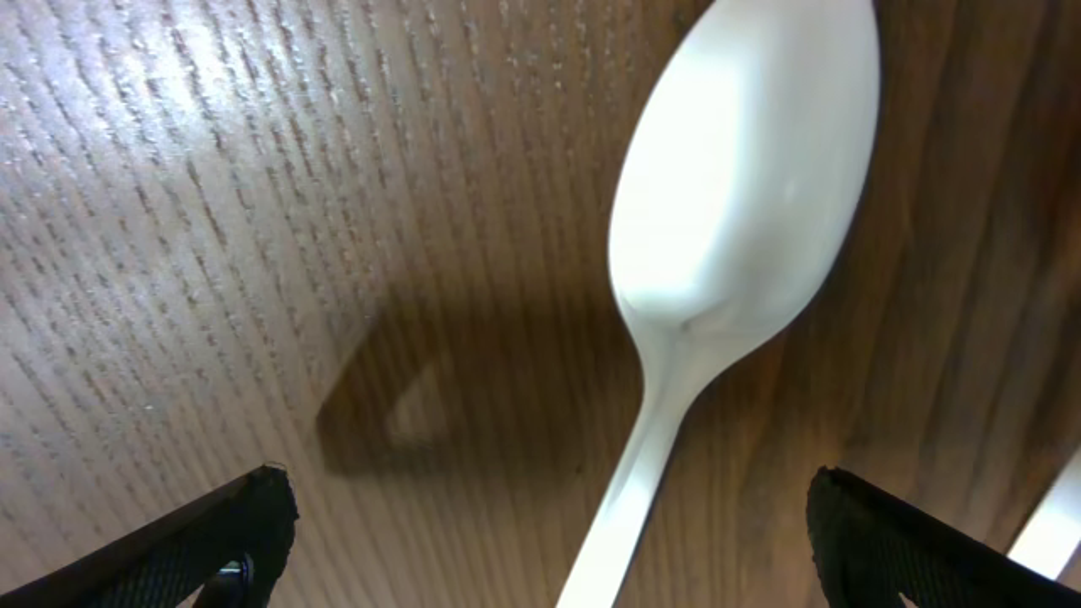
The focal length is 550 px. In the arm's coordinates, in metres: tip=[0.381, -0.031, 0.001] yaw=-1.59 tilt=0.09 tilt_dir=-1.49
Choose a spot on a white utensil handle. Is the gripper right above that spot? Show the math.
White utensil handle: pixel (662, 428)
Where the gripper would land: (533, 451)
Gap right in the picture ≈ 0.024 m
Gap up in the picture ≈ 0.007 m
Picture right, in the arm's axes = (cos(yaw), sin(yaw)) = (cos(-1.59), sin(-1.59)) = (-0.019, -1.000)
Picture up, in the arm's axes = (-sin(yaw), cos(yaw)) = (1.000, -0.019)
Move = gap right * picture right + gap up * picture up = 0.024 * (-0.019, -1.000) + 0.007 * (1.000, -0.019) = (0.007, -0.024) m
New position = tip + move = (0.381, -0.031) + (0.007, -0.024) = (0.388, -0.055) m
Length of the move = sqrt(0.007^2 + (-0.024)^2) = 0.025 m
Lined up (within 0.02 m)? 0.025 >= 0.02, so no
